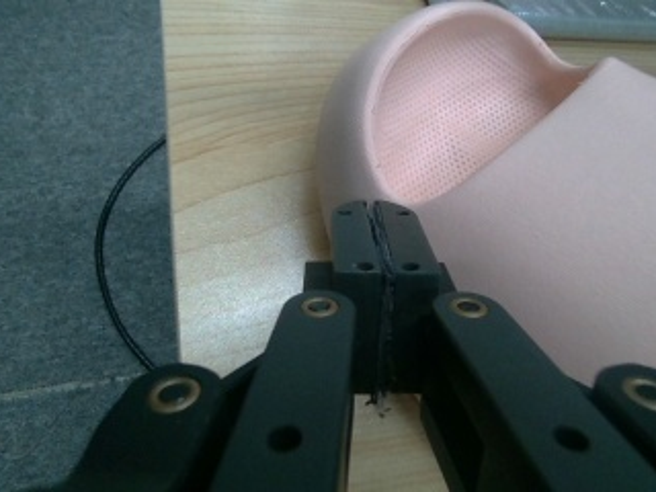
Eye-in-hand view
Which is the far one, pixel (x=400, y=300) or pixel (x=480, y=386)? pixel (x=400, y=300)
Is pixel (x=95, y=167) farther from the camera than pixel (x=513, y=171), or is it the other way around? pixel (x=95, y=167)
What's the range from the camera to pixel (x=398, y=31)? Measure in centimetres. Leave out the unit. 12.6
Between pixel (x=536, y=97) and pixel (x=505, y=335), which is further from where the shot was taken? pixel (x=536, y=97)
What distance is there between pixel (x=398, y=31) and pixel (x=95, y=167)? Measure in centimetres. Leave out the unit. 83.5
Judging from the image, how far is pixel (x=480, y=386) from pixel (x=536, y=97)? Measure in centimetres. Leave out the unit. 12.4
